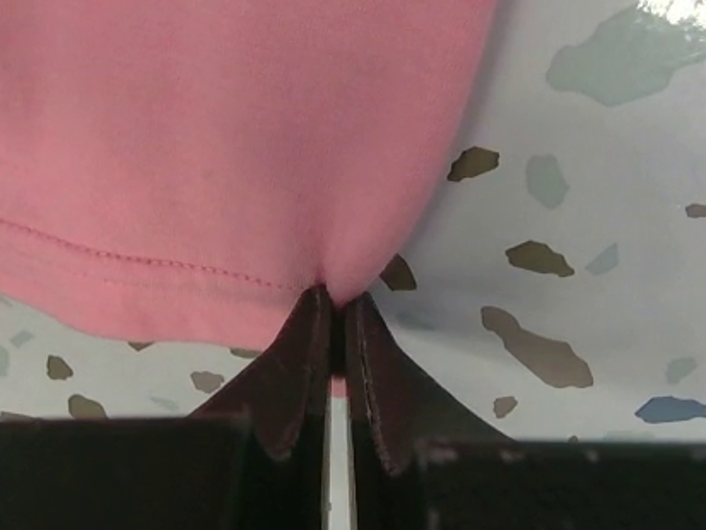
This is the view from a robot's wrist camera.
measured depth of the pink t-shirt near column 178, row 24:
4.5 inches
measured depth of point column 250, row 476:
1.6 inches
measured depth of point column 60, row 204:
5.7 inches
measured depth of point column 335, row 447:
4.1 inches
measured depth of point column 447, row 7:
4.0 inches
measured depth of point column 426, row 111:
4.5 inches
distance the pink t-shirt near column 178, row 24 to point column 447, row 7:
1.8 inches
